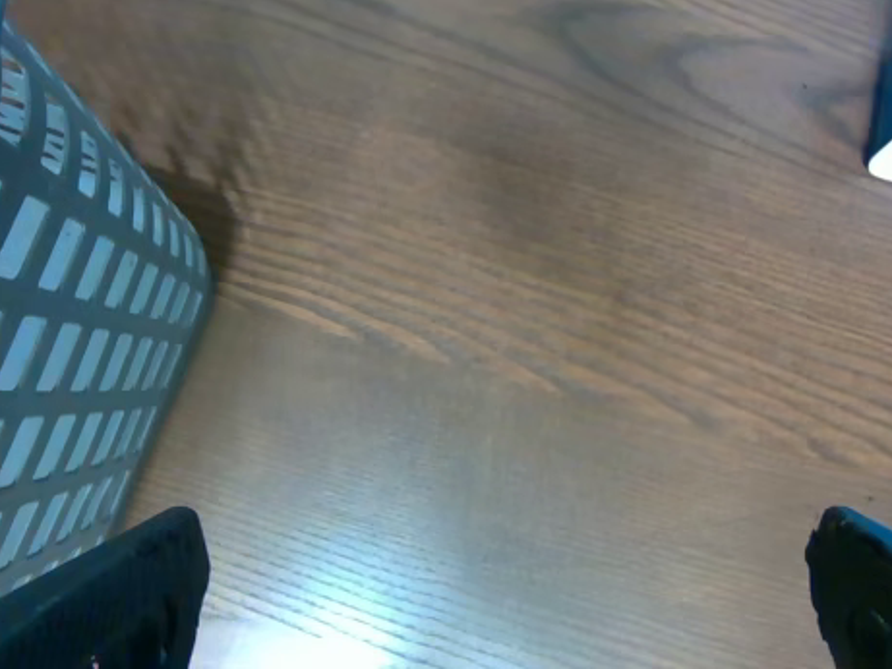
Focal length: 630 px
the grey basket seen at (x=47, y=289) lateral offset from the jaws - Left by 15.3 centimetres.
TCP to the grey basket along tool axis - 12.4 centimetres.
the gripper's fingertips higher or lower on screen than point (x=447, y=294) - Lower.
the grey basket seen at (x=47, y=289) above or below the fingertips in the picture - Above.
